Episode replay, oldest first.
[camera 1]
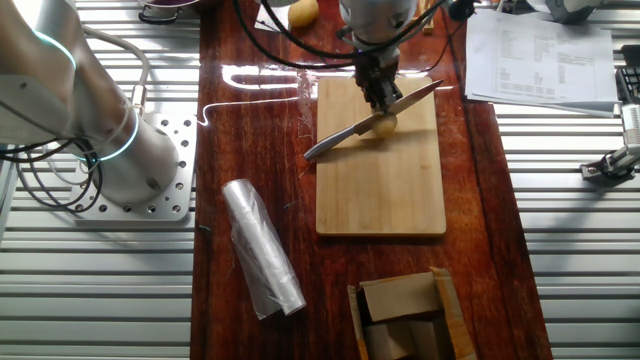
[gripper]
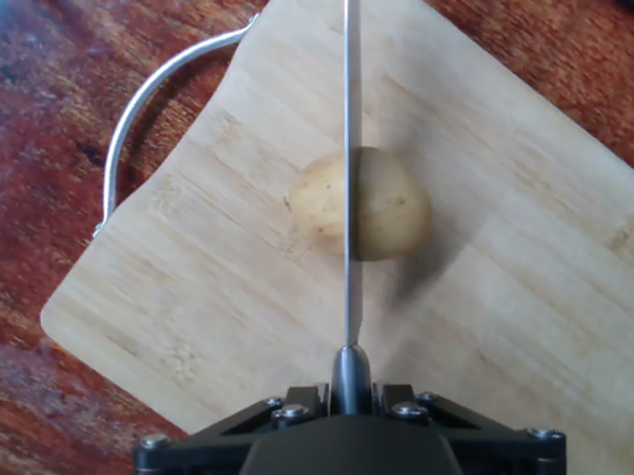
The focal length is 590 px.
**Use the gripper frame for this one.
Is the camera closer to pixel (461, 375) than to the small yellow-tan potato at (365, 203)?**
no

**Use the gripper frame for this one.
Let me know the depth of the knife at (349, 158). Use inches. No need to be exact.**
8

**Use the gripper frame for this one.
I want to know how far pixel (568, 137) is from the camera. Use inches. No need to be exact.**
11

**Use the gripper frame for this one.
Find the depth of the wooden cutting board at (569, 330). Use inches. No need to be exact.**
11

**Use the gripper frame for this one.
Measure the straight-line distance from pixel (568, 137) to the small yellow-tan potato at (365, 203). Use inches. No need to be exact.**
5

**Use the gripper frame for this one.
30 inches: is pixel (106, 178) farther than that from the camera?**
no

